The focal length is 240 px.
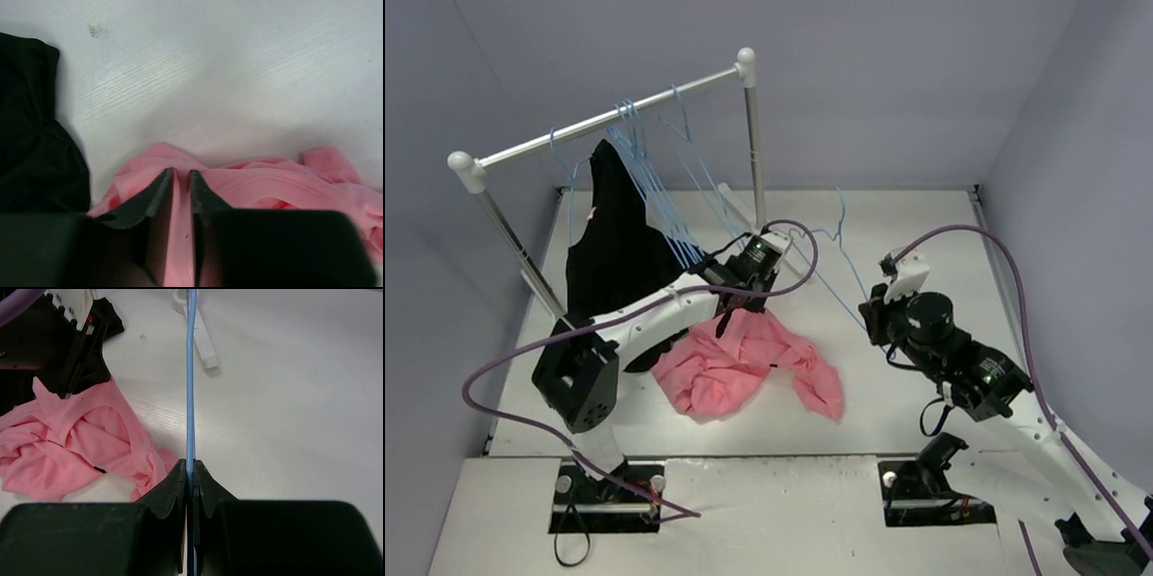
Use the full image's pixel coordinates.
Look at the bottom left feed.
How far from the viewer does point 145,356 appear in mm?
479

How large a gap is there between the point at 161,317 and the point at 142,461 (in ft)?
1.104

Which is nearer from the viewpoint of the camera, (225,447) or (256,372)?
(225,447)

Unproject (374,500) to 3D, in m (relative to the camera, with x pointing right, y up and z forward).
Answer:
(0.286, -0.107, 0.361)

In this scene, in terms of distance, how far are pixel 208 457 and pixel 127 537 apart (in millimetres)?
375

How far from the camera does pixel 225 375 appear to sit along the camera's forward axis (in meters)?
0.451

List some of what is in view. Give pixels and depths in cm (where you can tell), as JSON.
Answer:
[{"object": "t-shirt", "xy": [78, 444], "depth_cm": 36.0}, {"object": "hanger", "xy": [191, 379]}]

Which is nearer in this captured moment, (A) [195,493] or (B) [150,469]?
(A) [195,493]

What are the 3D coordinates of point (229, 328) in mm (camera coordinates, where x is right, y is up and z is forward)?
(82, 213, 485)

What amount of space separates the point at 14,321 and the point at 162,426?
0.270m

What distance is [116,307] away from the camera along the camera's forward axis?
0.529 metres

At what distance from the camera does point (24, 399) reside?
0.443m

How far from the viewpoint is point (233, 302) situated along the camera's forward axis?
1.666ft

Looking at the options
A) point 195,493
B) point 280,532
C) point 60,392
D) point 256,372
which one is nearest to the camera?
point 280,532

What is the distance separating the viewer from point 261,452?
0.398 meters

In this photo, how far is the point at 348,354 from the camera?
0.446 metres

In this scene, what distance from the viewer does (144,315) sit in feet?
1.689

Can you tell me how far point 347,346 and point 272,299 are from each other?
7.13 inches
